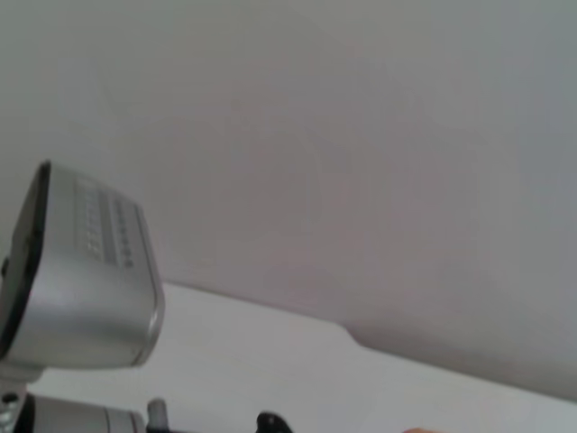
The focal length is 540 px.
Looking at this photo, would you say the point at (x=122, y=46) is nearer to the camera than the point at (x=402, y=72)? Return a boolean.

False

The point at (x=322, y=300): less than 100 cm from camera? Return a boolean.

True

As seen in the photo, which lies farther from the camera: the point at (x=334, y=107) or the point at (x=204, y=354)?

The point at (x=204, y=354).

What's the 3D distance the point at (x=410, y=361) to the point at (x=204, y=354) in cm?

20.5 cm.

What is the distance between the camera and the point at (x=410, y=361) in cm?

52.6 cm.

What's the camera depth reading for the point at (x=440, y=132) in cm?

40.5 cm.

